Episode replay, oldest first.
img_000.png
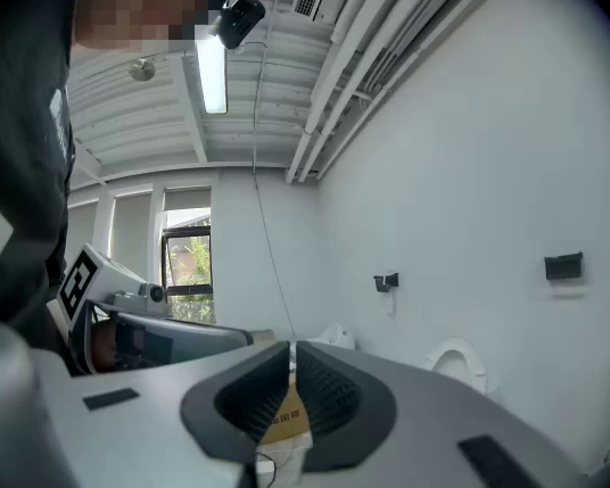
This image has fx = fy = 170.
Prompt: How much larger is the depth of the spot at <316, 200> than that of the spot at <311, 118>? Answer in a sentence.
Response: The spot at <316, 200> sits 112 centimeters further back.

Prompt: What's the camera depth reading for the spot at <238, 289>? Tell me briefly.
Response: Roughly 196 centimeters.

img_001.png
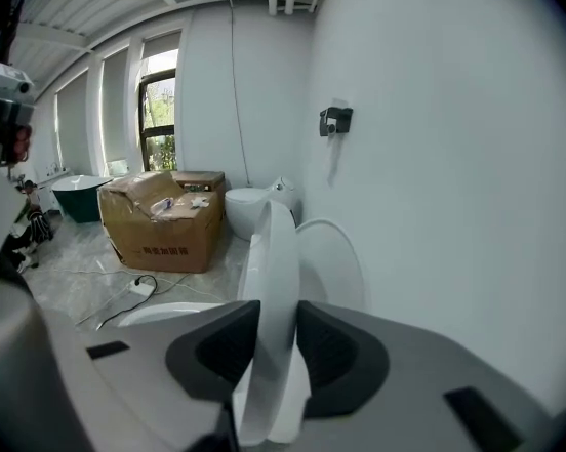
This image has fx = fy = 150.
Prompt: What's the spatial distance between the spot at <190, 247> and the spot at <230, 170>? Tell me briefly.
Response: Just about 116 centimeters.

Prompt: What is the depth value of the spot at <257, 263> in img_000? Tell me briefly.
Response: 210 centimeters or so.

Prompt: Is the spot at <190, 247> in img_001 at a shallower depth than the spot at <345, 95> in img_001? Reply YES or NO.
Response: NO

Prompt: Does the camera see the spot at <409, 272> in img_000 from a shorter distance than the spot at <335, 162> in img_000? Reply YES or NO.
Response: YES

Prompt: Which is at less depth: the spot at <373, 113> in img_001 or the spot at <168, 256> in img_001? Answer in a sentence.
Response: Pretty sure it's the spot at <373, 113> in img_001.

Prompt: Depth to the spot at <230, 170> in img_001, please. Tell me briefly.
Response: About 176 centimeters from the camera.

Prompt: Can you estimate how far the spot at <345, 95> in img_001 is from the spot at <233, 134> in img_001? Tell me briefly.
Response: About 135 centimeters.

